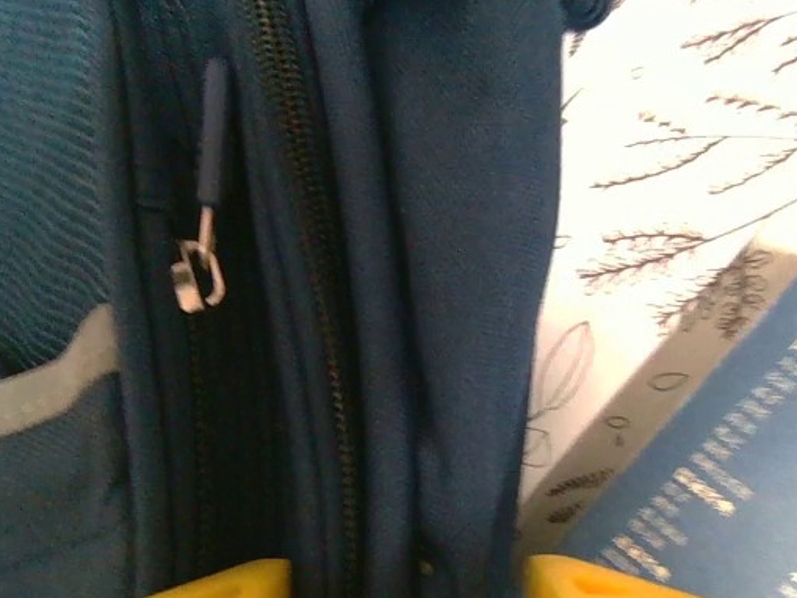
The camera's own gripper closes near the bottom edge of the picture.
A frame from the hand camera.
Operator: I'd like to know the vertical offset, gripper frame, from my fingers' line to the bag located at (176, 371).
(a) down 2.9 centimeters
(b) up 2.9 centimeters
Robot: b
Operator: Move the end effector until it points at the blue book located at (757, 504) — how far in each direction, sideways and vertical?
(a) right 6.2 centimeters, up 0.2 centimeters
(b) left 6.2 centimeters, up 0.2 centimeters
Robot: a
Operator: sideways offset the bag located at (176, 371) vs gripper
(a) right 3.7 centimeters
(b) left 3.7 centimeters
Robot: b
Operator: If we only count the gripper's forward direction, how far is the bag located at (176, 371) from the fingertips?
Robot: 1.6 centimeters
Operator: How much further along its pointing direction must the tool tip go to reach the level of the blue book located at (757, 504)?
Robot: 1.6 centimeters
